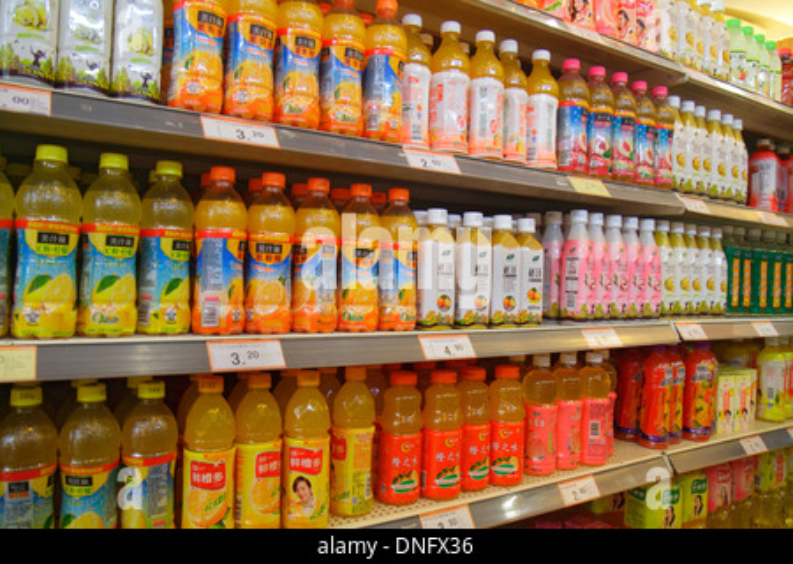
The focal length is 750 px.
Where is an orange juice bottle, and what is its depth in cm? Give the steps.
Position in the image: (219, 258)
Edge pixels: (217, 333), (222, 166)
Span in the image = √((222 - 217)² + (333 - 166)²) = 167 px
True span ≈ 21.5 cm
Distance from the camera = focal length · true span / span in the image = 750 · 21.5 / 167 = 96.6 cm
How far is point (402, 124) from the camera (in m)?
1.101
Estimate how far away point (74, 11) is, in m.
0.876
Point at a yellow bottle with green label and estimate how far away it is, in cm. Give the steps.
Position in the image: (46, 249)
Edge pixels: (43, 337), (51, 145)
Span in the image = √((51 - 43)² + (337 - 145)²) = 192 px
True span ≈ 22.3 cm
Distance from the camera = focal length · true span / span in the image = 750 · 22.3 / 192 = 87.1 cm
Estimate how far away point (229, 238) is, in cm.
96.5
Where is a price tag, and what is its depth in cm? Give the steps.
Position in the image: (245, 355)
Edge pixels: (210, 355), (282, 355)
Span in the image = 282 - 210 = 72 px
True span ≈ 8.9 cm
Distance from the camera = focal length · true span / span in the image = 750 · 8.9 / 72 = 92.7 cm
